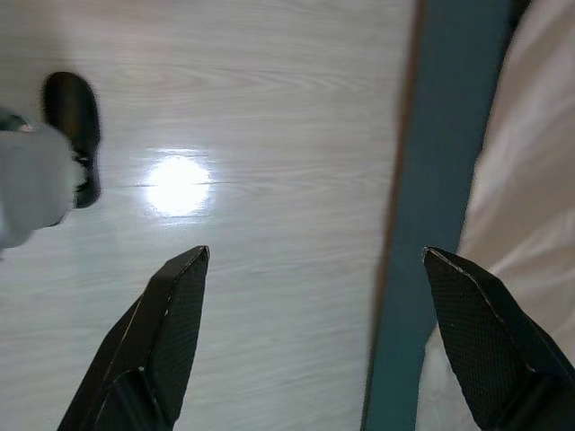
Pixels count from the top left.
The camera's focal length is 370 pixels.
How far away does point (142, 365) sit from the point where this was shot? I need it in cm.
6.6 cm.
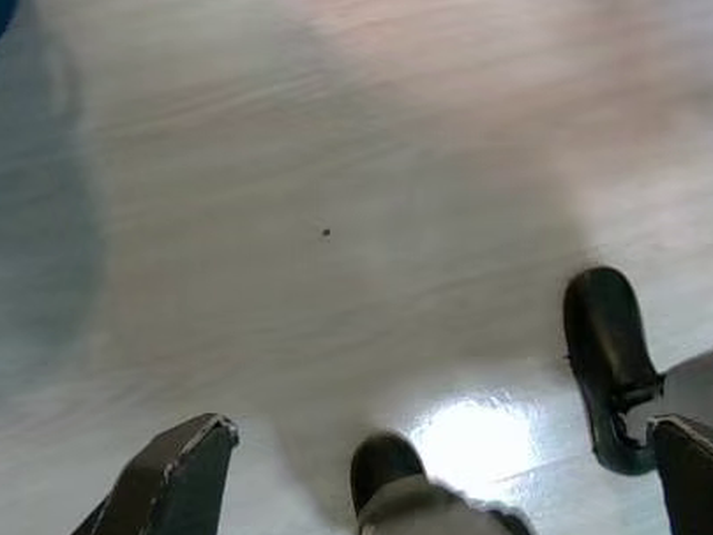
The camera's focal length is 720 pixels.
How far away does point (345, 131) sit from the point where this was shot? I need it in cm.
60.1 cm.
